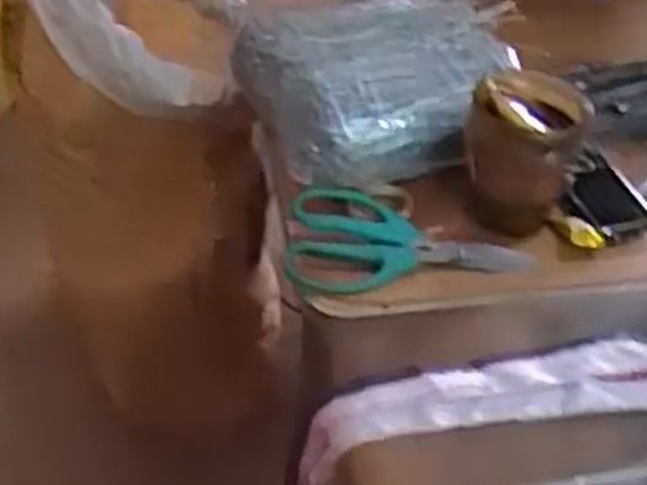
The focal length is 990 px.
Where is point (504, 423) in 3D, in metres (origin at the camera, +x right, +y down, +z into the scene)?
(0.113, 0.112, 0.612)

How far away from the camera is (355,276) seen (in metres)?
0.71

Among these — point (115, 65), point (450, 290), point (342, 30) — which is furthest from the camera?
point (115, 65)

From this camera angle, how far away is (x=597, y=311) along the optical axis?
67.6cm

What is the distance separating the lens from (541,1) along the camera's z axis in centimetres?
102.6

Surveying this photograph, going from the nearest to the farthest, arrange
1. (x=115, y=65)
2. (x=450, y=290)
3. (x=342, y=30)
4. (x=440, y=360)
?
(x=440, y=360) → (x=450, y=290) → (x=342, y=30) → (x=115, y=65)

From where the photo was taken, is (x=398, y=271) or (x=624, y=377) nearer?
(x=624, y=377)

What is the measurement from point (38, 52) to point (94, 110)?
0.10m

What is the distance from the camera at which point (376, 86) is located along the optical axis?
753 millimetres

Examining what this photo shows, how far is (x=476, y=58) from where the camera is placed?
2.550 ft

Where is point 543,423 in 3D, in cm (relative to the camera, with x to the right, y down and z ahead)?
(13.6, 11.1, 60.8)

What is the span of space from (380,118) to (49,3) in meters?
0.47

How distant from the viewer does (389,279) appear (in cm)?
70.5

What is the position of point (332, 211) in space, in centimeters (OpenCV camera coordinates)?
(0.8, -2.4, 73.3)

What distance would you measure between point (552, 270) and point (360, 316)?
0.15m

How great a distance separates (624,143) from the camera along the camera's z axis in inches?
32.81

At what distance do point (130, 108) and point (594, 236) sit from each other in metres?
0.54

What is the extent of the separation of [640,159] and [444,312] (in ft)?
0.89

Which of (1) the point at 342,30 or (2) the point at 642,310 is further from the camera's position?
(1) the point at 342,30

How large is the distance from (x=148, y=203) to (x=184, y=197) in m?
0.05

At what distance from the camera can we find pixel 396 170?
0.76 metres

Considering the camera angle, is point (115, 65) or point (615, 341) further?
point (115, 65)

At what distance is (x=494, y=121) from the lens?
69.2cm
